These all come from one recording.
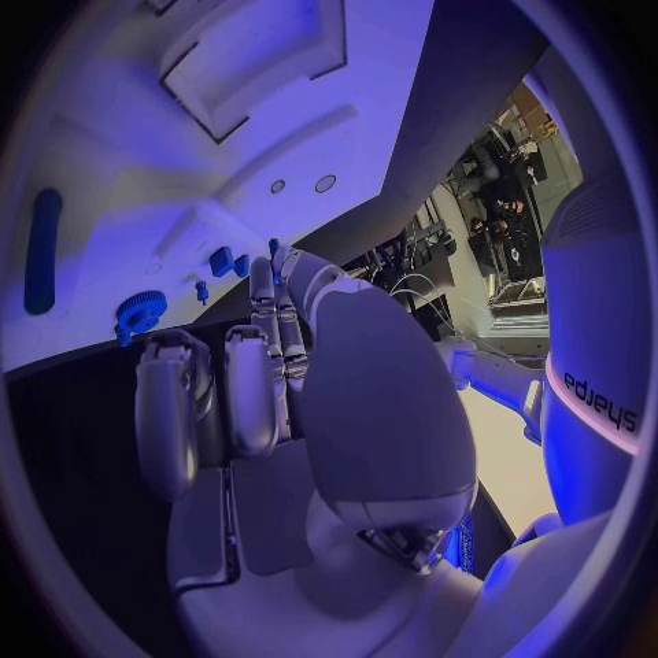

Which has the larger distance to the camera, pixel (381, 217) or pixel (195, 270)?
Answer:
pixel (381, 217)
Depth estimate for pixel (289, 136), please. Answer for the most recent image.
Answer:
~9 centimeters
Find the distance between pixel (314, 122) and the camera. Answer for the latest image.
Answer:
~9 centimeters
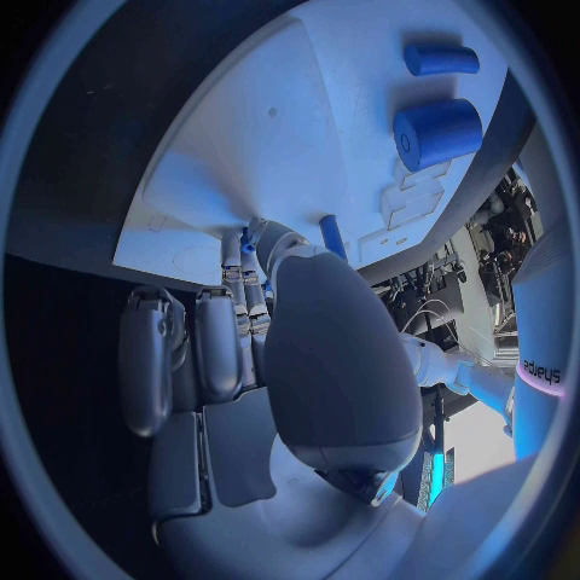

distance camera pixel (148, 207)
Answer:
~9 centimeters
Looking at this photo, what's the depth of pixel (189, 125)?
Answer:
~6 centimeters
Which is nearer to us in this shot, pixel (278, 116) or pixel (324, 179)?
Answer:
pixel (278, 116)
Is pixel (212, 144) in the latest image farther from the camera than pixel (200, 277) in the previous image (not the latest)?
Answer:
nope
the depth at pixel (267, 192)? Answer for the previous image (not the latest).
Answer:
~13 centimeters
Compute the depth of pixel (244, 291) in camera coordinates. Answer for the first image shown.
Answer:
~34 centimeters
